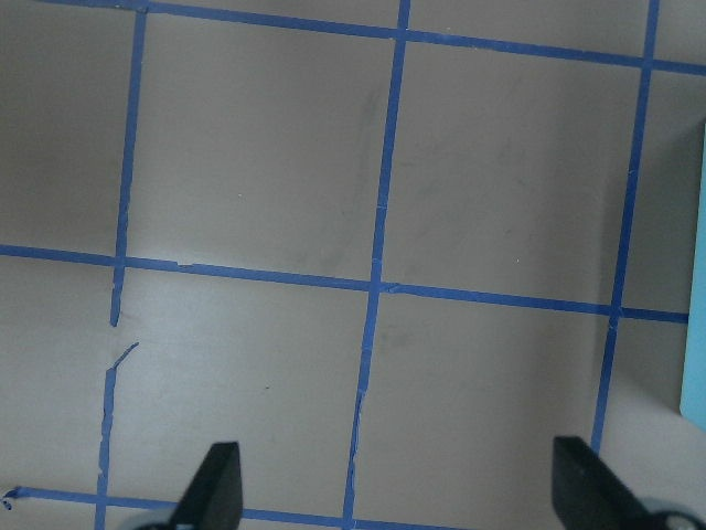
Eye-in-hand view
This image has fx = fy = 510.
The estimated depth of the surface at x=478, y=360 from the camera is 20 inches.
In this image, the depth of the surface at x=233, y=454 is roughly 5 inches.
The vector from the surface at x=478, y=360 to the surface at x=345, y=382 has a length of 5 inches.
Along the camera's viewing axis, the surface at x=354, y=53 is 19 inches out.
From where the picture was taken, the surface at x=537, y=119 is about 19 inches away.
